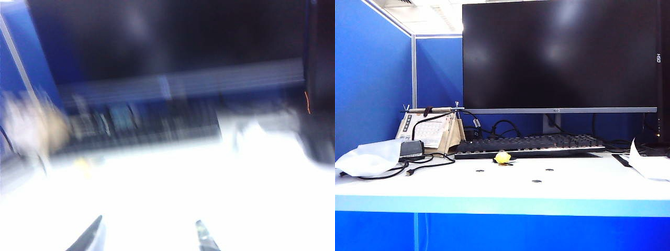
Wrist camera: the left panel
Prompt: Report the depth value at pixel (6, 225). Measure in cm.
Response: 40.7

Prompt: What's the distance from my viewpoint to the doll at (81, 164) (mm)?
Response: 552

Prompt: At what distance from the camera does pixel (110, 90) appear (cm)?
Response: 64.4

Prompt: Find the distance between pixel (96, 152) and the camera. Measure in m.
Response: 0.587

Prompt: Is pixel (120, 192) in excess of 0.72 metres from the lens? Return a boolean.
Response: False

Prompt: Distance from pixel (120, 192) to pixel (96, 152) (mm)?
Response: 184

